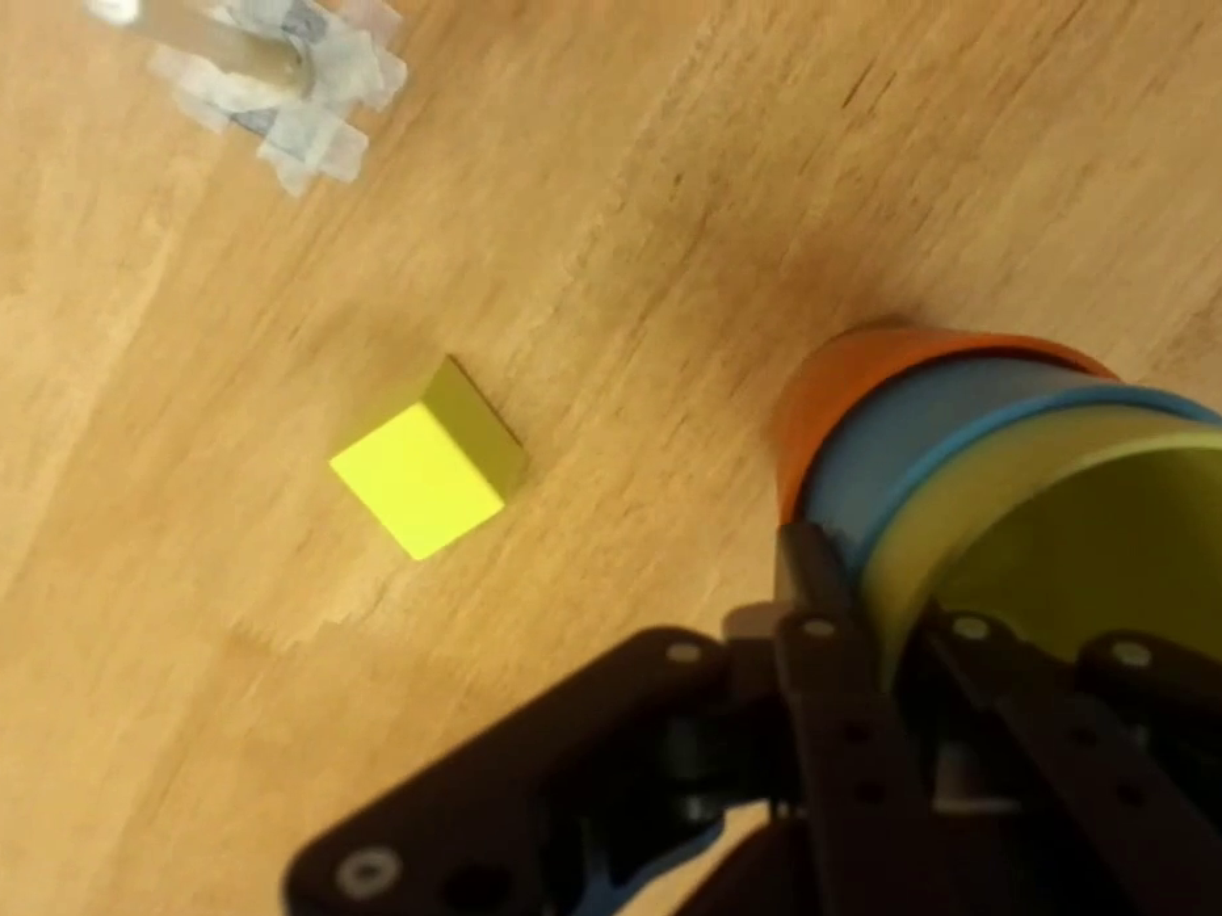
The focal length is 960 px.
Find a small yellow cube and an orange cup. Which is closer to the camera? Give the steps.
Small yellow cube: pixel (418, 480), depth: about 23.2 cm
Orange cup: pixel (832, 393), depth: about 20.2 cm
Compare the depths: 20.2 < 23.2
Closer to the camera: orange cup
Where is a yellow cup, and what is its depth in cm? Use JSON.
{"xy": [1179, 563], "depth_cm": 18.0}
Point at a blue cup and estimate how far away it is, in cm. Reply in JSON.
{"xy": [932, 400], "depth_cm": 16.9}
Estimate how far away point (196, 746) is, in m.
0.293
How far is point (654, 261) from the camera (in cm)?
24.4
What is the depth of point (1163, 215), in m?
0.253
